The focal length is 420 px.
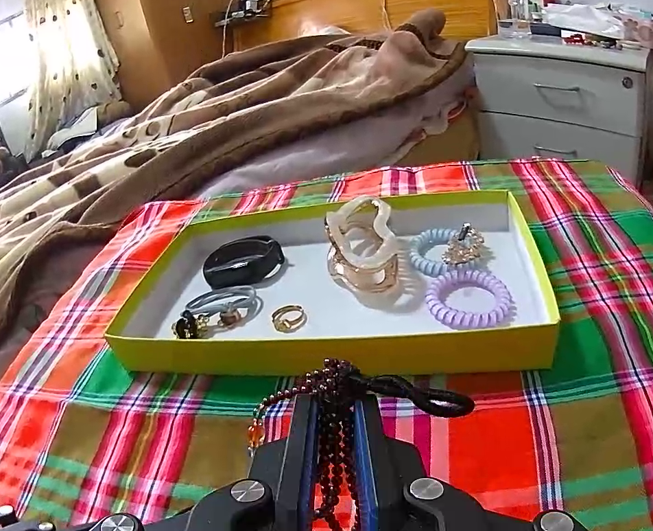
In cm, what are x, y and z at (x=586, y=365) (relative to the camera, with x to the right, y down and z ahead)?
(14.1, 5.2, 19.3)

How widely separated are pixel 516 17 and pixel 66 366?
3.419 ft

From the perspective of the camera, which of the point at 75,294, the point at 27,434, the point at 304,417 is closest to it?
the point at 304,417

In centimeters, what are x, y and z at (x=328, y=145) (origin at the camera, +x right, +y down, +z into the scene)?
(0.4, -20.3, 69.9)

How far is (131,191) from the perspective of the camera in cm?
60.7

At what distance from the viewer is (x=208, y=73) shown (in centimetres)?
140.3

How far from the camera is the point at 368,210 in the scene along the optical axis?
0.317 metres

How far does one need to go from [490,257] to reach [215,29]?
2133 millimetres

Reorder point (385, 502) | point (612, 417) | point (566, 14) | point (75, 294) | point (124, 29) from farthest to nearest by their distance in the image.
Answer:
point (124, 29)
point (566, 14)
point (75, 294)
point (612, 417)
point (385, 502)

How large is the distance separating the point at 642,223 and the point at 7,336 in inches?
29.08

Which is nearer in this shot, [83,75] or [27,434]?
[27,434]

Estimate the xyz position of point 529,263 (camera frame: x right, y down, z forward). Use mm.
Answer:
(130, -3, 250)

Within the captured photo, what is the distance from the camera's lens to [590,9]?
745mm

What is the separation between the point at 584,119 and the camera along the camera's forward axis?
72.2 centimetres

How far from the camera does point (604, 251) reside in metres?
0.266

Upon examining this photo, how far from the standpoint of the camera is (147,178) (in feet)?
2.030

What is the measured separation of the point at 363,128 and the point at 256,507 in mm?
728

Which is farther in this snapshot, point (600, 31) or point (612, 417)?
point (600, 31)

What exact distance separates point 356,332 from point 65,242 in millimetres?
479

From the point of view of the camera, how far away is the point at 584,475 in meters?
0.146

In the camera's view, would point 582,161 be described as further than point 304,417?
Yes

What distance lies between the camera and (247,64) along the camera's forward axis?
1.392 meters
